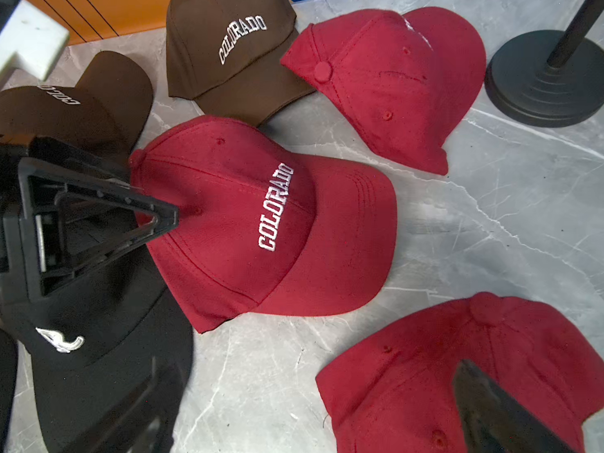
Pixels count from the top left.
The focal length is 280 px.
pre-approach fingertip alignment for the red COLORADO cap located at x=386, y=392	right 4.2 cm; down 7.7 cm
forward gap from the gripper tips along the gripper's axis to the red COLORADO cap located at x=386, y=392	4.5 cm
